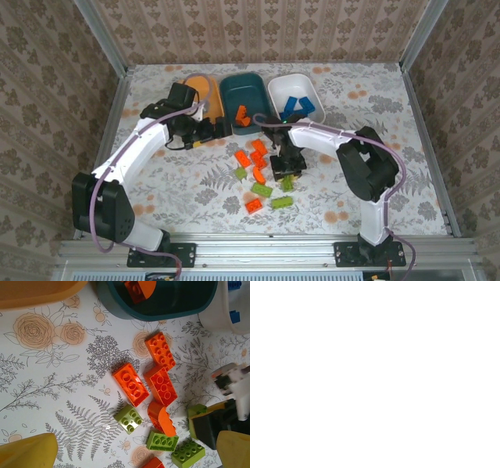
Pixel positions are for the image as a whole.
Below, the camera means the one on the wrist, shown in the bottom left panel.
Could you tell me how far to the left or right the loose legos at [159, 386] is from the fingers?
39 mm to the right

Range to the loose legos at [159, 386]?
about 258 mm

